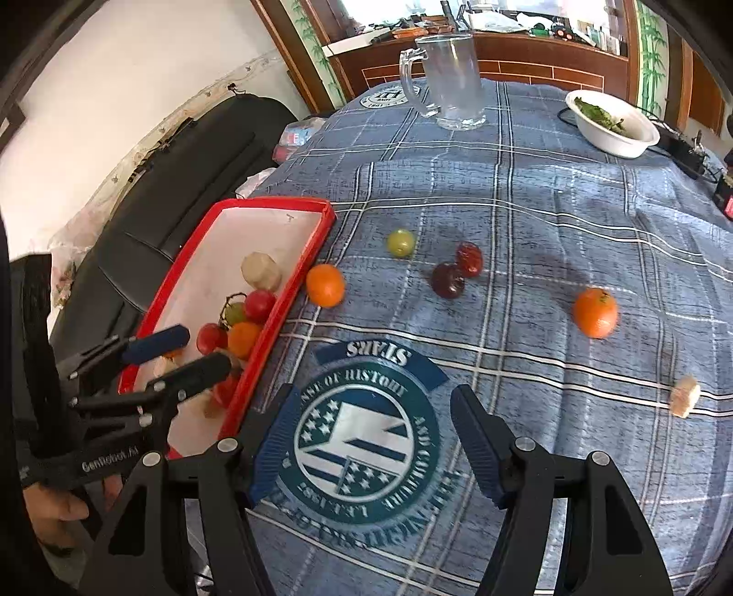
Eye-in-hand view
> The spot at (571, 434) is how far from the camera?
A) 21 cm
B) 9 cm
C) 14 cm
C)
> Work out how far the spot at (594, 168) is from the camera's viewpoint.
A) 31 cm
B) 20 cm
B)
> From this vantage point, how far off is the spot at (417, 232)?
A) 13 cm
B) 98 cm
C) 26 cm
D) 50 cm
C)
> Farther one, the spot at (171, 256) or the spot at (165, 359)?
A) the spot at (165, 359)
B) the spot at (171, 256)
B)
